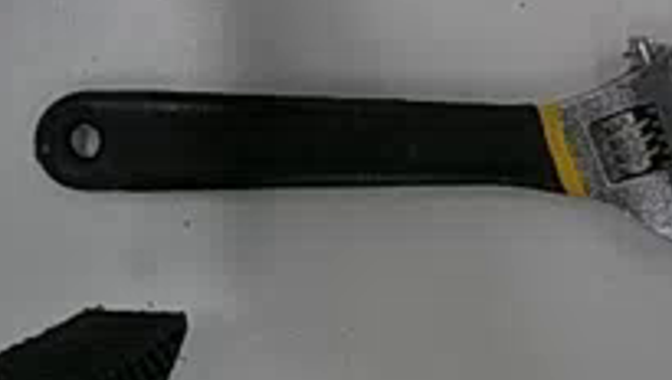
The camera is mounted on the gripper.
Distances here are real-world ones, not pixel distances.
direct distance point <516, 230>–point <237, 319> = 7.6 centimetres
range to point <516, 230> = 17.9 centimetres
depth to point <290, 332> = 19.4 centimetres
